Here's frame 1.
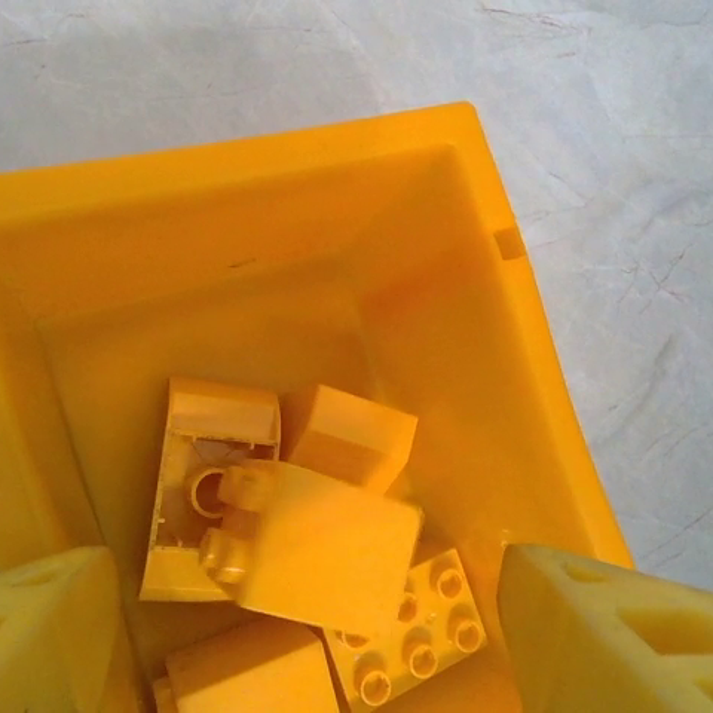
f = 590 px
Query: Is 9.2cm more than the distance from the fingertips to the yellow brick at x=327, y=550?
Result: Yes.
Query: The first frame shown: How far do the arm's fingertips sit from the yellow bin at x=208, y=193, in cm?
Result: Around 7.6cm.
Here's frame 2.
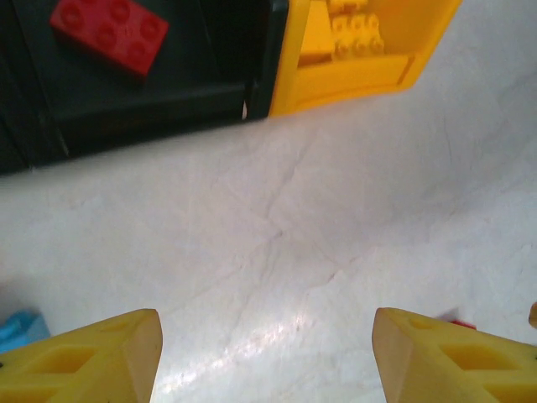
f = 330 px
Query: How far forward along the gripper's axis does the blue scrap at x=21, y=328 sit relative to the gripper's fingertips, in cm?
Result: Around 4.1cm.
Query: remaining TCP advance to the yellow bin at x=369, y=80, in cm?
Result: Around 15.7cm.
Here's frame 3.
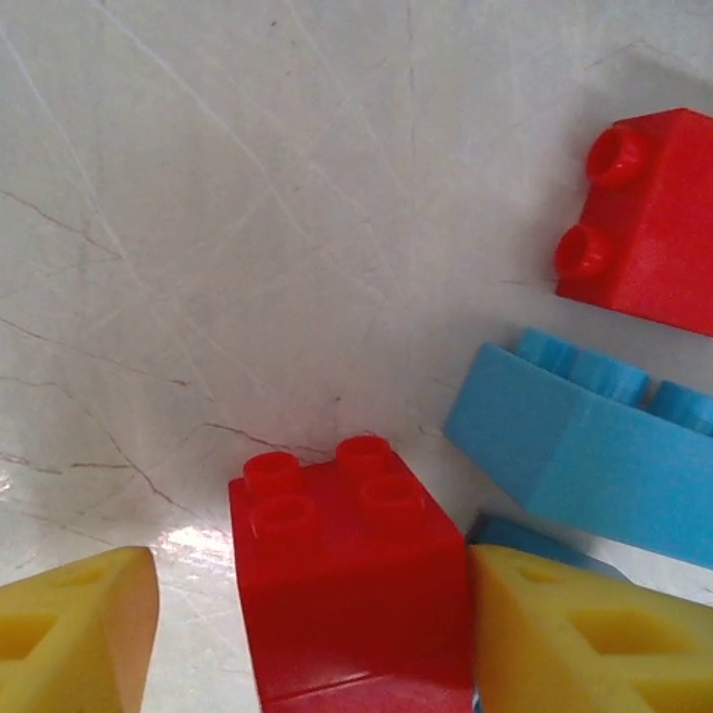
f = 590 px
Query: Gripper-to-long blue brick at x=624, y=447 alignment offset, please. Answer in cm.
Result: Right 4.3cm, up 2.6cm.
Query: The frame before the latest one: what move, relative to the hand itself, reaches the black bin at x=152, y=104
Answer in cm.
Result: Left 5.2cm, up 4.6cm, forward 8.9cm.
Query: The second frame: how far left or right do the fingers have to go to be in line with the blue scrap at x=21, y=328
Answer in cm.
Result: Left 11.2cm.
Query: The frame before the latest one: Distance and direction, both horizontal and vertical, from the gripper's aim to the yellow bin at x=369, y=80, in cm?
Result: Right 6.8cm, up 5.0cm.
